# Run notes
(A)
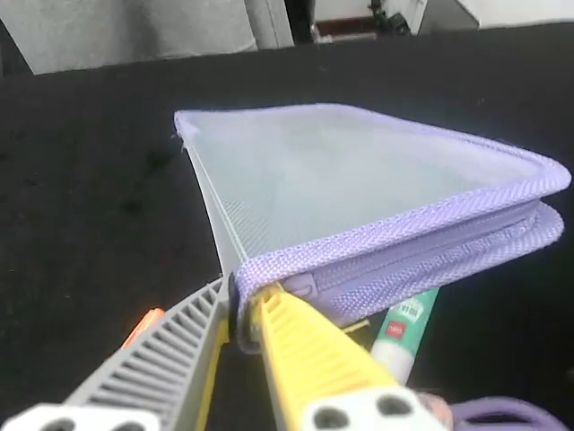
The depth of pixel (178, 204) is 266 mm.
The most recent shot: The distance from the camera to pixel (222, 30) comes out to 525 mm.
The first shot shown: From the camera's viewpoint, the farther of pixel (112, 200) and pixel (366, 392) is pixel (112, 200).
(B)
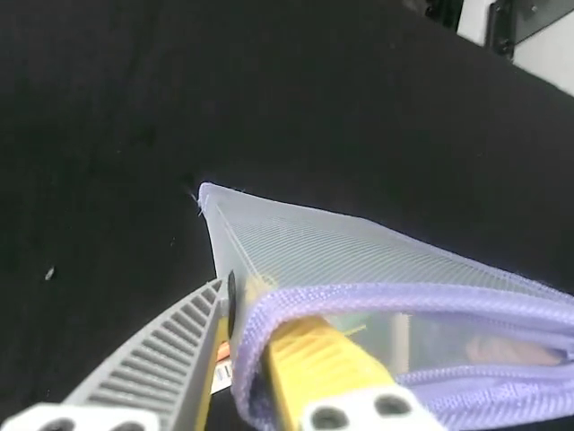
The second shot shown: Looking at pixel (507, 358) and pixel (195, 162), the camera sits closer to pixel (507, 358).
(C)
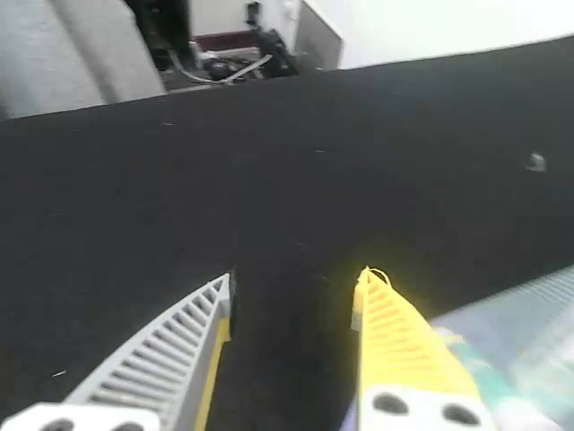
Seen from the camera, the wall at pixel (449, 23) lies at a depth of 809 mm.
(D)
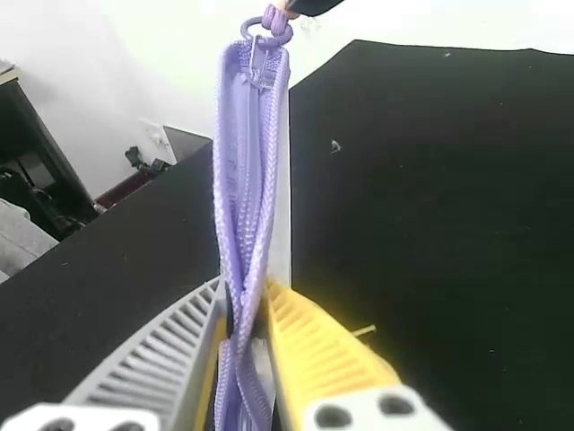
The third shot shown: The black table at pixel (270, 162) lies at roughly 334 mm from the camera.
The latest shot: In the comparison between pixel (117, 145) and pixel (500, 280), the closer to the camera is pixel (500, 280).
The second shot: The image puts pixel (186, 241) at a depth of 300 mm.
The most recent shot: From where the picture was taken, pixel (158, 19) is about 1177 mm away.
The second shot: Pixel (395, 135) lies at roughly 357 mm from the camera.
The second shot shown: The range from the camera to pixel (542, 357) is 136 mm.
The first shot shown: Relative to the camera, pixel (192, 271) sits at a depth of 238 mm.
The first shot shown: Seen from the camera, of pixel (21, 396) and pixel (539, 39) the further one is pixel (539, 39).
